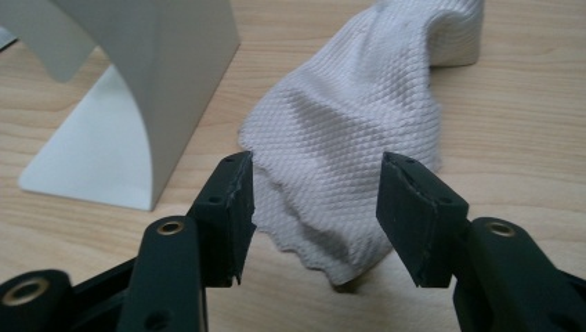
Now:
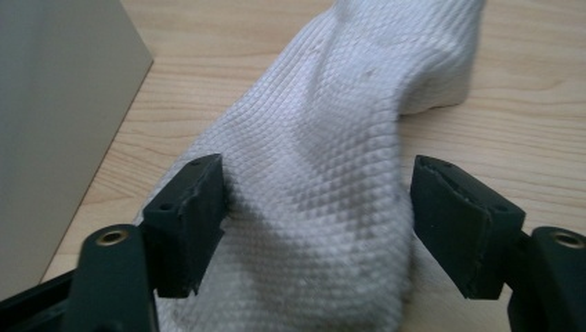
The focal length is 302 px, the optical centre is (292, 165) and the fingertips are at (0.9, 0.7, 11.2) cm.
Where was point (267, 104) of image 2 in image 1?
[328, 63]
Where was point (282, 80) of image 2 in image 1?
[338, 49]
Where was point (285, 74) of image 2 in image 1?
[340, 45]
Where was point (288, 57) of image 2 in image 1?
[342, 35]
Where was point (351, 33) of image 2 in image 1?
[390, 13]
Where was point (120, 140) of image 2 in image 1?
[221, 90]
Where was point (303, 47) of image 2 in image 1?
[353, 29]
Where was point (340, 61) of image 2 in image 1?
[383, 29]
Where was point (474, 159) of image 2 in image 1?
[485, 97]
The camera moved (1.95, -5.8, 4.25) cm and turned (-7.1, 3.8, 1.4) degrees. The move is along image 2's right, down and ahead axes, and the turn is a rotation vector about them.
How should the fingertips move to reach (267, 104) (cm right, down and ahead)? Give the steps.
Match in image 1: (328, 63)
Lens distortion: small
Without the rotation = (328, 63) rotated by (7.1, -3.8, -1.4) degrees = (306, 19)
Parallax in y = 19 - 104 = -85 px
Pixels from centre = 19 - 165 = -146 px
Depth = (focal length * move down - pixels from centre * move ahead) / parallax = (302 * (-5.8) - (-146) * 4.25) / (-85) = (-1751.6 - (-620.5)) / (-85) = -1131.1 / (-85) = 13.3 cm
Right of the camera = (x - centre x) * depth / focal length = (267 - 292) * 13.3 / 302 = -1.1 cm
Down from the camera = (y - centre y) * depth / focal length = (104 - 165) * 13.3 / 302 = -2.7 cm
From the fingertips = (right, down, depth) - fingertips = (-1.1, -2.7, 13.3) - (0.9, 0.7, 11.2) = (-2.0, -3.4, 2.1) cm
Between the fingers? no
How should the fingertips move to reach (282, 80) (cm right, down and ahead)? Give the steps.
Match in image 1: (338, 49)
Lens distortion: small
Without the rotation = (338, 49) rotated by (7.1, -3.8, -1.4) degrees = (316, 4)
Parallax in y = 4 - 80 = -76 px
Pixels from centre = 4 - 165 = -161 px
Depth = (focal length * move down - pixels from centre * move ahead) / parallax = (302 * (-5.8) - (-161) * 4.25) / (-76) = (-1751.6 - (-684.25)) / (-76) = -1067.35 / (-76) = 14.0 cm
Right of the camera = (x - centre x) * depth / focal length = (282 - 292) * 14.0 / 302 = -0.5 cm
Down from the camera = (y - centre y) * depth / focal length = (80 - 165) * 14.0 / 302 = -3.9 cm
From the fingertips = (right, down, depth) - fingertips = (-0.5, -3.9, 14.0) - (0.9, 0.7, 11.2) = (-1.4, -4.6, 2.8) cm
Between the fingers? no
